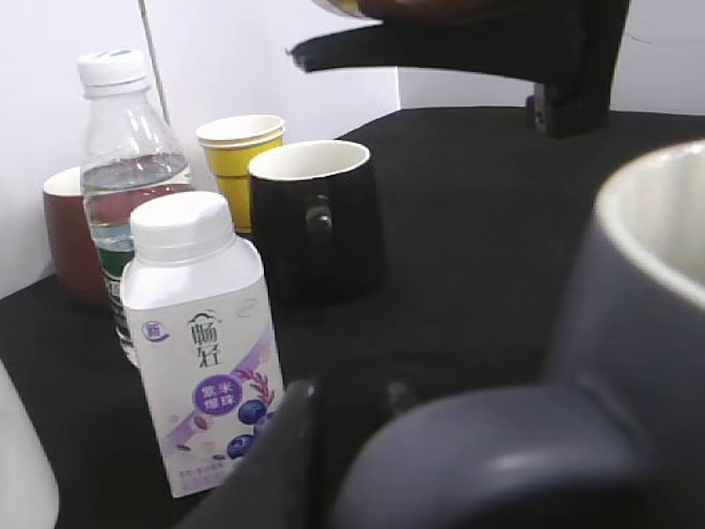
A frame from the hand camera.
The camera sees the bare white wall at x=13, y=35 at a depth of 45.0 cm.
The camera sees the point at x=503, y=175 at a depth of 58.9 cm.
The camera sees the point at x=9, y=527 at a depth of 23.9 cm.
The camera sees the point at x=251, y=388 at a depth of 26.4 cm.
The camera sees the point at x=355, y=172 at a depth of 40.0 cm.
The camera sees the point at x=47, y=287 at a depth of 47.0 cm.
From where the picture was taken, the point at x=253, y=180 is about 40.1 cm away.
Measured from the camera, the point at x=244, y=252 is 26.5 cm away.
